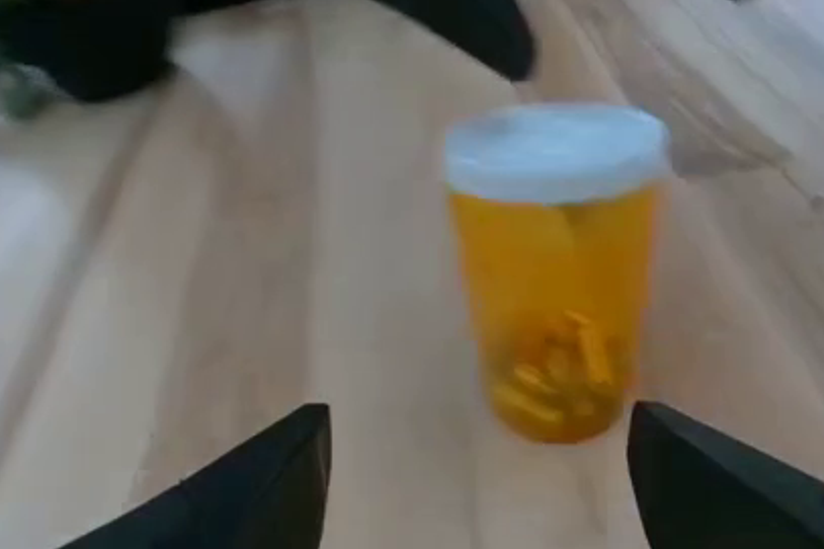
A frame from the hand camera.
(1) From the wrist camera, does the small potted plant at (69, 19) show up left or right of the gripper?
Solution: left
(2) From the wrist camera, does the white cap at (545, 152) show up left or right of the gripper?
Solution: right
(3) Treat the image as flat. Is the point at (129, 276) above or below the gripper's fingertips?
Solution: above
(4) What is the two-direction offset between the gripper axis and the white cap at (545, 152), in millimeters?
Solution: right 13 mm, then up 42 mm
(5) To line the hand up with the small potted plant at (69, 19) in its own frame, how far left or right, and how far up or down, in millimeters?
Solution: left 186 mm, then up 82 mm
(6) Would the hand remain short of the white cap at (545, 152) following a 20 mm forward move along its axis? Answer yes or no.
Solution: yes
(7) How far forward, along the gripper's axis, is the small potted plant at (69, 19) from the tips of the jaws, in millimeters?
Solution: 258 mm
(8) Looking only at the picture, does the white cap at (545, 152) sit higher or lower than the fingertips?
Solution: higher
